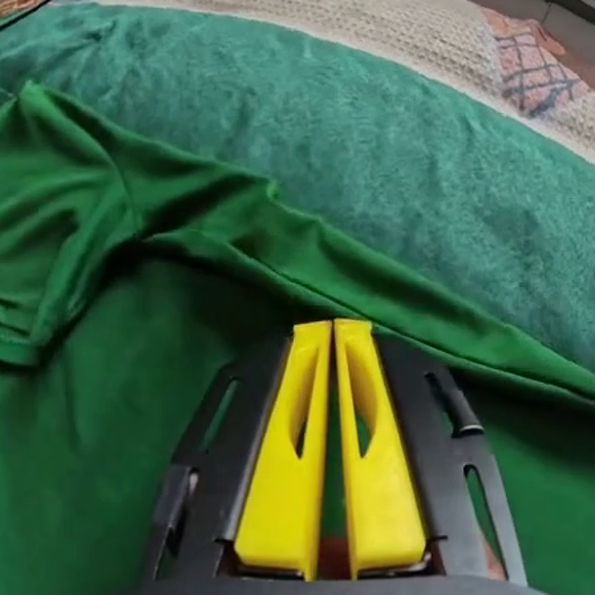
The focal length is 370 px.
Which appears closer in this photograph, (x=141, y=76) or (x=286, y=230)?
(x=286, y=230)

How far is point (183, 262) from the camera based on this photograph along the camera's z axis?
0.274 metres

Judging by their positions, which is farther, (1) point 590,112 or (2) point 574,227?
(1) point 590,112

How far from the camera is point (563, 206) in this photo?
0.274m

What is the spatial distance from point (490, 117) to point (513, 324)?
0.707ft

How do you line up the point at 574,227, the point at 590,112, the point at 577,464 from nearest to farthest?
the point at 577,464 → the point at 574,227 → the point at 590,112

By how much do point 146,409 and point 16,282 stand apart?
0.172 meters

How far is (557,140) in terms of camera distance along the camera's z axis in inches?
13.79

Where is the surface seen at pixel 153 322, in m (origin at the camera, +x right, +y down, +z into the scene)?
(-0.104, 0.016, 0.260)

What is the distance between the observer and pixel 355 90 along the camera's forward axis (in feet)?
1.094

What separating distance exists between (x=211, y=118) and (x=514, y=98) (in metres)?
0.356

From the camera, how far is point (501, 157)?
0.297m

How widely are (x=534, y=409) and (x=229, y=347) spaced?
210 mm

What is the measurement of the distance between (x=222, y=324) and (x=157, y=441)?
0.291 feet

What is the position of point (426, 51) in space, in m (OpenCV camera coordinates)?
(0.155, -0.319, 0.406)

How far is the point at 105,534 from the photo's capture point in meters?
0.202

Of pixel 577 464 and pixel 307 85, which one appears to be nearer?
pixel 577 464

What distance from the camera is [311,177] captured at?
11.94 inches

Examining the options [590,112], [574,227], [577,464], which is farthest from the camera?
[590,112]

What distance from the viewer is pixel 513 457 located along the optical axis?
19.8cm

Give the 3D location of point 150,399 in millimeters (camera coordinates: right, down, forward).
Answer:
(-99, 65, 235)

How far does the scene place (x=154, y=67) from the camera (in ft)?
1.229

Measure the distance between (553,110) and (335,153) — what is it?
308mm
